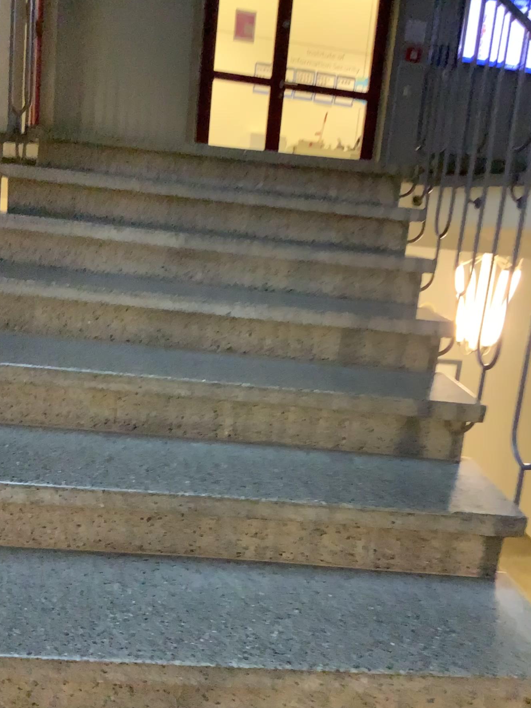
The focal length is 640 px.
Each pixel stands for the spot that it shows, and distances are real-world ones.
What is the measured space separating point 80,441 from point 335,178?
1.55m

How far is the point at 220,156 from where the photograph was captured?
2.68 metres

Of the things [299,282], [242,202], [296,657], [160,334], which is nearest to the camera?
[296,657]

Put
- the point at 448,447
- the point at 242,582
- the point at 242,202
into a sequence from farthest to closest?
the point at 242,202 → the point at 448,447 → the point at 242,582

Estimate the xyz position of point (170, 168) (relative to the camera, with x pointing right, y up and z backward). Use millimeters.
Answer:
(-387, 751, -2587)

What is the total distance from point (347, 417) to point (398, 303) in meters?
0.64

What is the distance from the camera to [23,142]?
2.63m

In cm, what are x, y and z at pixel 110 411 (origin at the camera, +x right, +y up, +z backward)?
(-40, -15, -163)

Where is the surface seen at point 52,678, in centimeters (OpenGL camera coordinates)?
(-36, -55, -109)

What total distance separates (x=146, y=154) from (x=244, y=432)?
153 cm

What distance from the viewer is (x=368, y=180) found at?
2.52 meters

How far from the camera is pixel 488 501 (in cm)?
146

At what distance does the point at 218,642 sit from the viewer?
3.70 ft

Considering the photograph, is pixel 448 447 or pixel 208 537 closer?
pixel 208 537

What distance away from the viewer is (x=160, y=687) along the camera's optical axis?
1.11m

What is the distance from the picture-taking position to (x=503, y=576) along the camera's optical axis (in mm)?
1504

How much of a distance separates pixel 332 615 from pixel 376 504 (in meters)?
0.27

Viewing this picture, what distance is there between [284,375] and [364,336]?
304 millimetres

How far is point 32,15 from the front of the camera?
259cm

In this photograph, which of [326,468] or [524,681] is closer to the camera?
[524,681]

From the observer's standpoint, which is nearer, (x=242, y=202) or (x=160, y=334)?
(x=160, y=334)

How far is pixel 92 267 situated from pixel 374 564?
132cm

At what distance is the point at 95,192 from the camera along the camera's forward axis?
244cm
